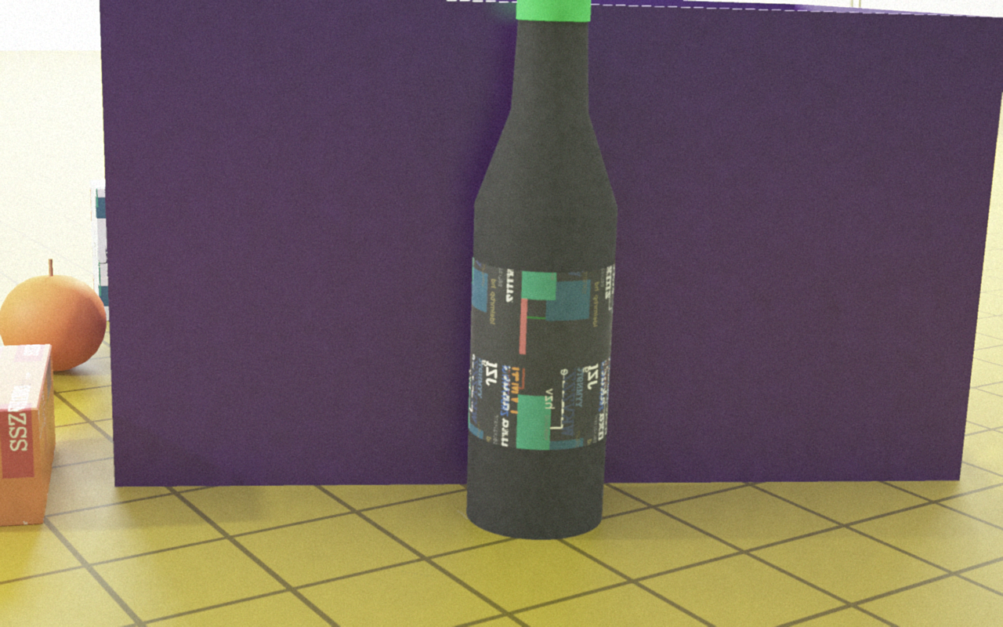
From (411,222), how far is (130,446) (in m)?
0.16

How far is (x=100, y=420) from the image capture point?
0.74 meters

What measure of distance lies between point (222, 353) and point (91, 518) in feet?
0.30

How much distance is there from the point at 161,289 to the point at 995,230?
102.6 centimetres

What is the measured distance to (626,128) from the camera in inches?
24.90

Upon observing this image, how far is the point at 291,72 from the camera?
612 millimetres

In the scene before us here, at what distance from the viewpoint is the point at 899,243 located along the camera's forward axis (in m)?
0.66

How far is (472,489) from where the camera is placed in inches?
24.14

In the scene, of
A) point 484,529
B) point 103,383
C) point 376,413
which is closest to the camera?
point 484,529

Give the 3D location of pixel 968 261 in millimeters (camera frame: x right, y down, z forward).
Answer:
(218, -24, 664)

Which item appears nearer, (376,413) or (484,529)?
(484,529)

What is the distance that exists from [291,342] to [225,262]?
4.6 centimetres

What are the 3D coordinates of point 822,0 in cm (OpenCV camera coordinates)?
(108.6, -106.0, 481.8)

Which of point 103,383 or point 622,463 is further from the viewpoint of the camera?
point 103,383

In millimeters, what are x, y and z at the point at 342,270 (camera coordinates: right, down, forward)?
(-71, -19, 634)

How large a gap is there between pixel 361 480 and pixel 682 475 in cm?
15.1

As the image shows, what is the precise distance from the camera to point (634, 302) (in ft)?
2.14

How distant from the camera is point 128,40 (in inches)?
23.68

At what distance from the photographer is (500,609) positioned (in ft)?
1.75

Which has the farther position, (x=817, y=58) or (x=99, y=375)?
(x=99, y=375)

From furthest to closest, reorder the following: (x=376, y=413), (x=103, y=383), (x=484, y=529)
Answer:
(x=103, y=383) > (x=376, y=413) > (x=484, y=529)

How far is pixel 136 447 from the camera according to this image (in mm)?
643

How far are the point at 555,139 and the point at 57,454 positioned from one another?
296 millimetres
